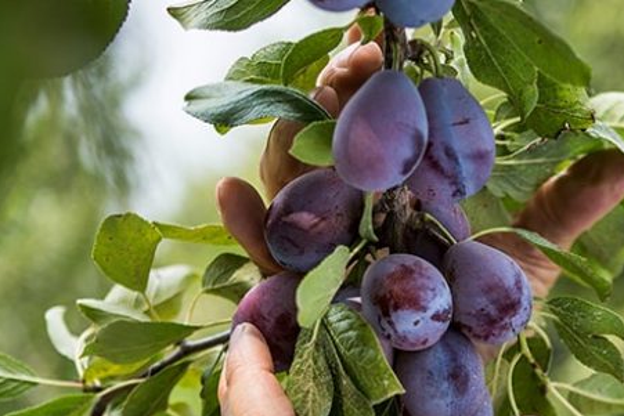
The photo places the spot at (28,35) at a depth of 301 millimetres.
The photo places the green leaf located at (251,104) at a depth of 599 millimetres.
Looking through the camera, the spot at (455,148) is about 590 millimetres away.
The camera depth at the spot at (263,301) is 635 millimetres.
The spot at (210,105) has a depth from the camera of 591 millimetres.
